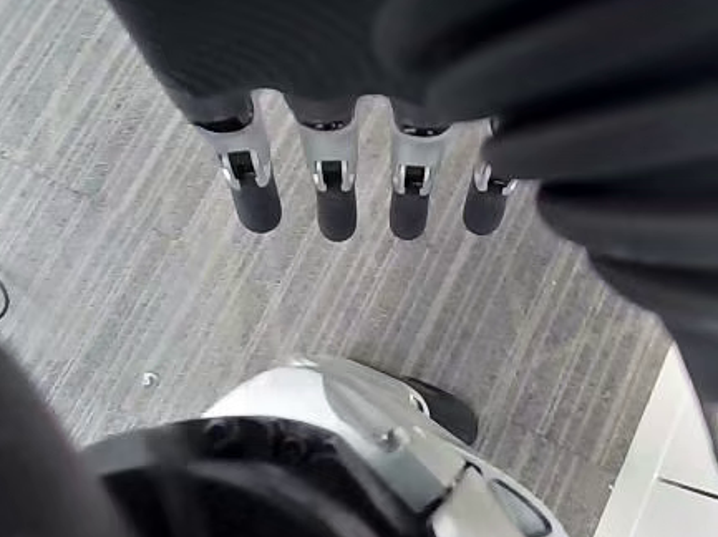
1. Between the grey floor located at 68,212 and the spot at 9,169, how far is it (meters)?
about 0.124 meters
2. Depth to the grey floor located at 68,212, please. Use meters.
about 0.740 meters
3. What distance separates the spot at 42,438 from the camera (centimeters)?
about 8.7 centimeters
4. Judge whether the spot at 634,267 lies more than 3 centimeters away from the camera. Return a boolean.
true
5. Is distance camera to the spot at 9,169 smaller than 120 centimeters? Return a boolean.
true
